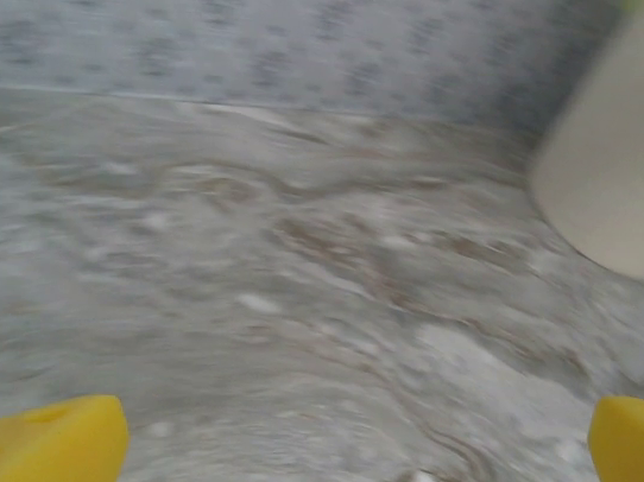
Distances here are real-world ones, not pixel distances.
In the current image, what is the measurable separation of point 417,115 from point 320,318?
35.9 cm

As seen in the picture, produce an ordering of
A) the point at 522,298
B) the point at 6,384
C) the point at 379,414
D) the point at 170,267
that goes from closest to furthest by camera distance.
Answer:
the point at 6,384
the point at 379,414
the point at 170,267
the point at 522,298

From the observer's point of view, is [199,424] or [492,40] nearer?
[199,424]

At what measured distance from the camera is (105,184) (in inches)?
15.94

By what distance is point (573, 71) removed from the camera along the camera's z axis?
2.096ft

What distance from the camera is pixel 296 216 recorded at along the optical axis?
439mm

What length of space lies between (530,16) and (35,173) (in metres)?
0.56

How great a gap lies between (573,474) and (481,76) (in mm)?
477

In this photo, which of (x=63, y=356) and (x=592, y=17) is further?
(x=592, y=17)

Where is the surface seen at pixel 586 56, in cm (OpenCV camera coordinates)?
(36.6, -25.6, 62.3)

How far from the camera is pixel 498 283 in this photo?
45.2cm

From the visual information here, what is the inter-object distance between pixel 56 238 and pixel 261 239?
0.16 metres

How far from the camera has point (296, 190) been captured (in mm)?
461

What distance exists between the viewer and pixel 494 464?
13.02 inches

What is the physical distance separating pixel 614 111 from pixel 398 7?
248 mm

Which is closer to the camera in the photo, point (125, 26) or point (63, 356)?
point (63, 356)

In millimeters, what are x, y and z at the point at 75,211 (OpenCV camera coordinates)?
(-195, -23, 380)

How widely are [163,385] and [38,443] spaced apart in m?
0.25

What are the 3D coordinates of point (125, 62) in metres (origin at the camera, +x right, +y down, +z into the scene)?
(-0.196, -0.179, 0.478)

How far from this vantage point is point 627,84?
427 millimetres

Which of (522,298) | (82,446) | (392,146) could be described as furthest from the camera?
(392,146)

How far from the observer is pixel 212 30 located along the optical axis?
47.4 centimetres

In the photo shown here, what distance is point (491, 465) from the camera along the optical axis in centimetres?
33.0
